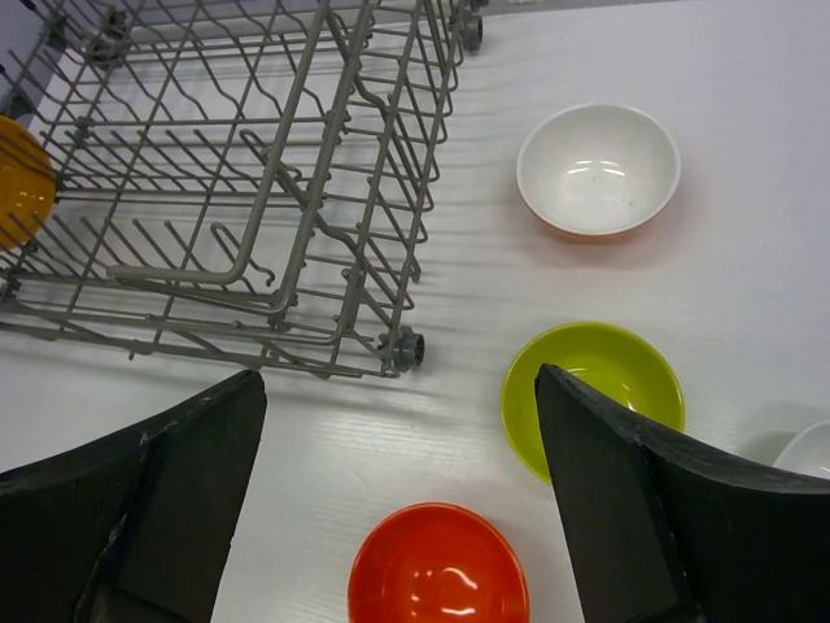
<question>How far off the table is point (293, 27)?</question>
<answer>roughly 1.5 cm</answer>
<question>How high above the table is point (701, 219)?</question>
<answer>roughly 0.0 cm</answer>
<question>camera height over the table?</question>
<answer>roughly 39.4 cm</answer>
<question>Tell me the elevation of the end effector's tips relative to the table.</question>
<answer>roughly 25.3 cm</answer>
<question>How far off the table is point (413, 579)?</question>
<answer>roughly 2.2 cm</answer>
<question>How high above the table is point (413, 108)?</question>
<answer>roughly 1.7 cm</answer>
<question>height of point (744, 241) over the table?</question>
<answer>roughly 0.0 cm</answer>
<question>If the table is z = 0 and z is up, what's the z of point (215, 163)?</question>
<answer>roughly 2.1 cm</answer>
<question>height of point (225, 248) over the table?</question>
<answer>roughly 2.7 cm</answer>
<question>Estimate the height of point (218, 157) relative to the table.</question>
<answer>roughly 3.7 cm</answer>
